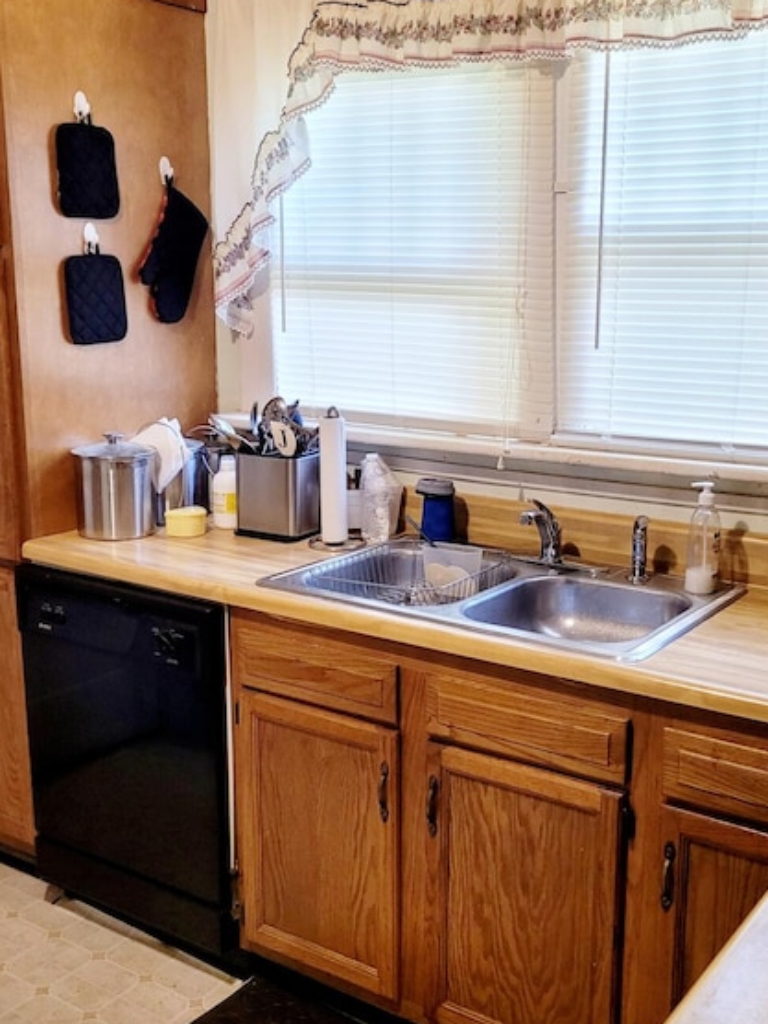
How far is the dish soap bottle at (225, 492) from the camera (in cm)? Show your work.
Edges: (224, 456), (223, 529)
True size ≈ 18.3 cm
Size in the image = √((224 − 223)² + (529 − 456)²) = 73 px
Focal length ≈ 1170 px
Distance = focal length × true size / size in the image = 1170 × 18.3 / 73 = 293.3 cm
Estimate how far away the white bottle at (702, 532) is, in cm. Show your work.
Edges: (708, 481), (700, 596)
True size ≈ 22.9 cm
Size in the image = √((708 − 700)² + (596 − 481)²) = 115 px
Distance = focal length × true size / size in the image = 1170 × 22.9 / 115 = 233.0 cm
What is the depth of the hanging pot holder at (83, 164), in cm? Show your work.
Edges: (82, 91), (88, 221)
True size ≈ 30.2 cm
Size in the image = √((88 − 82)² + (221 − 91)²) = 130 px
Distance = focal length × true size / size in the image = 1170 × 30.2 / 130 = 271.8 cm
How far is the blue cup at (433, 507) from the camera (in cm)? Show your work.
Edges: (434, 478), (436, 543)
True size ≈ 15.0 cm
Size in the image = √((436 − 434)² + (543 − 478)²) = 65 px
Distance = focal length × true size / size in the image = 1170 × 15.0 / 65 = 270.0 cm
